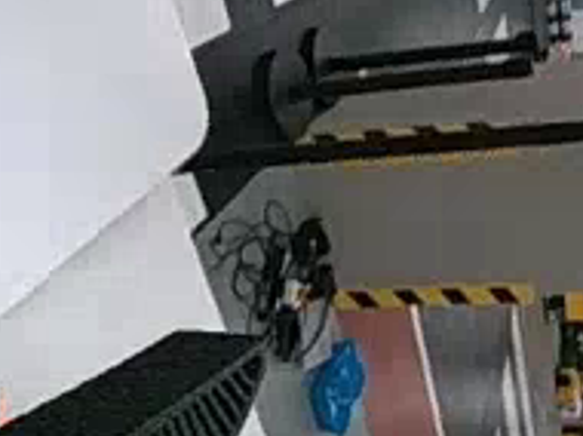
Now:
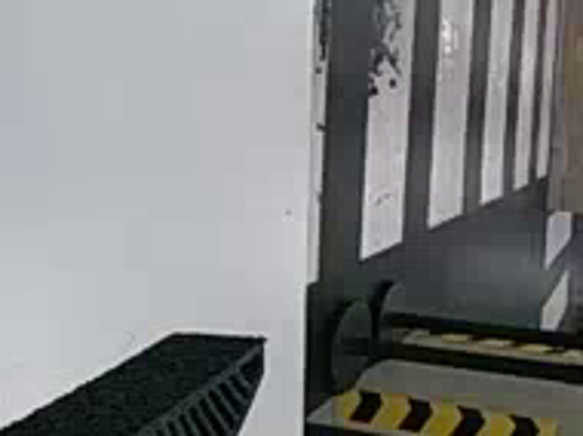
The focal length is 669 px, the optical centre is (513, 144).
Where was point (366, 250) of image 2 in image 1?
out of view
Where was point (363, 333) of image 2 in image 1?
[299, 79]
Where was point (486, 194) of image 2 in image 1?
out of view
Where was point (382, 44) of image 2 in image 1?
out of view
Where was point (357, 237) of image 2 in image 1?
out of view
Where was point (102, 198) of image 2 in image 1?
out of view
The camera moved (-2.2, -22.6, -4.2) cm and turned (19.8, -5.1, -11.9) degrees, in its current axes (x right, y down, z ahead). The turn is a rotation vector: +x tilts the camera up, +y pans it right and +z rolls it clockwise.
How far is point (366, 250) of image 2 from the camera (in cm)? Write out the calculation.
Match in image 1: out of view, so can't triangulate
Depth by eye ≈ 254.4 cm
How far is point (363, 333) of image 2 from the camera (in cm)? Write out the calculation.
Match in image 1: (299, 79)
Lens distortion: small
Without the rotation = (299, 79) rotated by (-19.8, 5.1, 11.9) degrees = (354, 274)
Shift in y = 274 - 333 = -59 px
Pixels from centre = 274 - 144 = 130 px
Depth = (focal length × move down - pixels from centre × move ahead) / shift = (669 × (-22.6) - 130 × (-4.2)) / (-59) = (-15119.4 - (-546)) / (-59) = -14573.4 / (-59) = 247.0 cm
